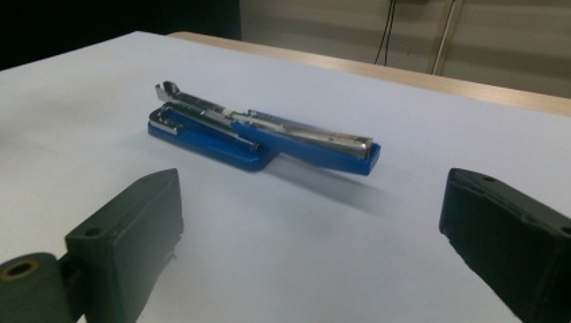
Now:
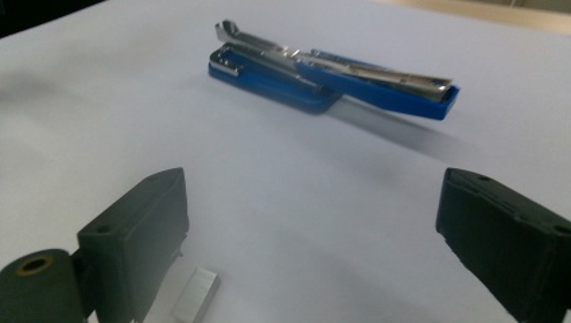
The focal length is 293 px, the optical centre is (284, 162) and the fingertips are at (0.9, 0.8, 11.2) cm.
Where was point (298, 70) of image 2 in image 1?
[234, 129]
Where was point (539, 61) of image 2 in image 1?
[451, 120]
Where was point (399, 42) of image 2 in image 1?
[332, 103]
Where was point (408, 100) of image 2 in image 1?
[336, 157]
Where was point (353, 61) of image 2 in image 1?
[286, 120]
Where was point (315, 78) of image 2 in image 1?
[251, 137]
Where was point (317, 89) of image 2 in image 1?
[253, 147]
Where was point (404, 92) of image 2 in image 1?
[332, 149]
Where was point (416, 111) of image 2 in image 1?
[344, 167]
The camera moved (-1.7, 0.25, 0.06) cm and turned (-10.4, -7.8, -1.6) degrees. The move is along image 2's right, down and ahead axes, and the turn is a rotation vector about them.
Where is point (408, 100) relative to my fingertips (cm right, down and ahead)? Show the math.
In image 1: (336, 157)
Lens distortion: small
Without the rotation = (336, 157) rotated by (10.4, 7.8, 1.6) degrees = (381, 104)
Parallax in x = 381 - 408 = -27 px
Pixels from centre = 381 - 284 = 97 px
Depth = (focal length × move right - pixels from centre × move ahead) / parallax = (293 × (-1.7) - 97 × 0.06) / (-27) = (-498.1 - 5.82) / (-27) = -503.92 / (-27) = 18.7 cm
Right of the camera = (x - centre x) × depth / focal length = (408 - 284) × 18.7 / 293 = 7.9 cm
Down from the camera = (y - centre y) × depth / focal length = (100 - 162) × 18.7 / 293 = -4.0 cm
Offset = (right, down, depth) - fingertips = (7.9, -4.0, 18.7) - (0.9, 0.8, 11.2) = (7.0, -4.8, 7.5) cm
Between the fingers? no
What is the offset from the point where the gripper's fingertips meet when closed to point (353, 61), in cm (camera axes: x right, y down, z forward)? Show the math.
In image 1: (286, 120)
Lens distortion: small
Without the rotation = (286, 120) rotated by (10.4, 7.8, 1.6) degrees = (329, 63)
Parallax in x = 329 - 353 = -24 px
Pixels from centre = 329 - 284 = 45 px
Depth = (focal length × move right - pixels from centre × move ahead) / parallax = (293 × (-1.7) - 45 × 0.06) / (-24) = (-498.1 - 2.7) / (-24) = -500.8 / (-24) = 20.9 cm
Right of the camera = (x - centre x) × depth / focal length = (353 - 284) × 20.9 / 293 = 4.9 cm
Down from the camera = (y - centre y) × depth / focal length = (61 - 162) × 20.9 / 293 = -7.2 cm
Offset = (right, down, depth) - fingertips = (4.9, -7.2, 20.9) - (0.9, 0.8, 11.2) = (4.0, -8.0, 9.7) cm
Between the fingers? no
